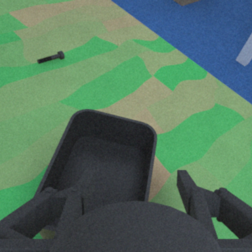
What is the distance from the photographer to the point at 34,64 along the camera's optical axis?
0.332m

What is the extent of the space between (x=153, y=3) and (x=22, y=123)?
221.8 centimetres

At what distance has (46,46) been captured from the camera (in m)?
0.359

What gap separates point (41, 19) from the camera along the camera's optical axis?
0.400 metres

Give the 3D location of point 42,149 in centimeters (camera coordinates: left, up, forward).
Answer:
(8.7, -2.4, 25.6)

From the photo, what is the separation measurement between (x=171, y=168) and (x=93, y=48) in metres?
0.223

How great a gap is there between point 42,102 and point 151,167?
162 mm

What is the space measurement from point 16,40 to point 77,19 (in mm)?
112

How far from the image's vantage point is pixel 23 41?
35.9cm

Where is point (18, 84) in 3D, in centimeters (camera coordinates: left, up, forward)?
(13.4, 5.2, 30.6)

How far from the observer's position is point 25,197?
8.80 inches

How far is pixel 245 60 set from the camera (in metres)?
1.739

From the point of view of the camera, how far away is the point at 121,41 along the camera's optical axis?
396 millimetres

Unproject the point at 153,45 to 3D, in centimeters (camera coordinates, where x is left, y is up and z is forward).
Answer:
(-4.7, 13.6, 40.3)

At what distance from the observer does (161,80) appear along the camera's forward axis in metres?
0.349

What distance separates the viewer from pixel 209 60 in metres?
1.750
